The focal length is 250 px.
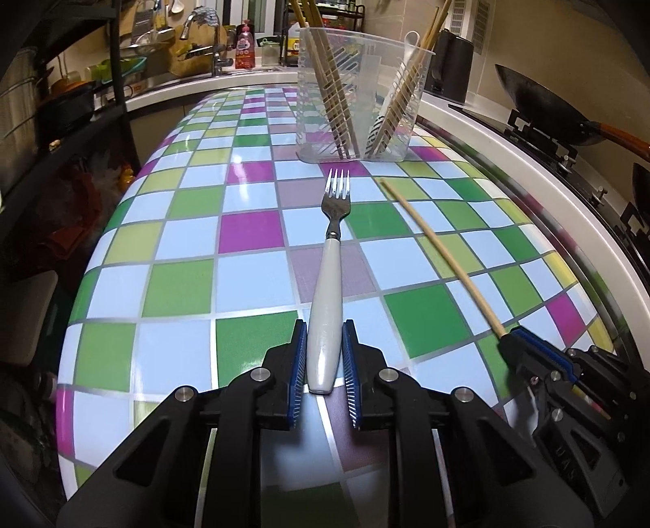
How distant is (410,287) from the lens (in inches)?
6.21

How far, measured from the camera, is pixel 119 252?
0.15 metres

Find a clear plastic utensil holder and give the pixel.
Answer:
[362, 98]

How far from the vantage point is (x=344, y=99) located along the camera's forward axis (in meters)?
0.22

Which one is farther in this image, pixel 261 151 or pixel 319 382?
pixel 261 151

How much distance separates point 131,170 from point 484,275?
1023 mm

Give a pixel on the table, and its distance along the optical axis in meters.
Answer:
[183, 284], 0.141 meters

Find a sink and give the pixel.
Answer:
(196, 76)

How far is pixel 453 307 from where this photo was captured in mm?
149

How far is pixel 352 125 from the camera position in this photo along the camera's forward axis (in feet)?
0.82

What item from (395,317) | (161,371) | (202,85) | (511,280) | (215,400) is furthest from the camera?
(202,85)

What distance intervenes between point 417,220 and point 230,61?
121.8 centimetres

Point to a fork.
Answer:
(330, 280)

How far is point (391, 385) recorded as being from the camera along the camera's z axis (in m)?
0.07

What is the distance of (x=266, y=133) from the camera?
1.059 feet

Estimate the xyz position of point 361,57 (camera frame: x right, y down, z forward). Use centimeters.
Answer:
(3.6, -20.9, 18.7)

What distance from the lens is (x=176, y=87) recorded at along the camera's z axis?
545 mm

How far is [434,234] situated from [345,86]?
0.575 feet

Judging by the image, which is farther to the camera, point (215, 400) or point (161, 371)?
point (161, 371)

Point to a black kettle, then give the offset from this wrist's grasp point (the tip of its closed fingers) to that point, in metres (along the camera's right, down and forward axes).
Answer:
(455, 69), offset (0.399, -0.632, 0.381)

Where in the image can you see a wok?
[549,110]

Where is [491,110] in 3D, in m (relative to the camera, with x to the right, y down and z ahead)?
(0.695, -0.643, 0.722)

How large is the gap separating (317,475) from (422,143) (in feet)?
1.40
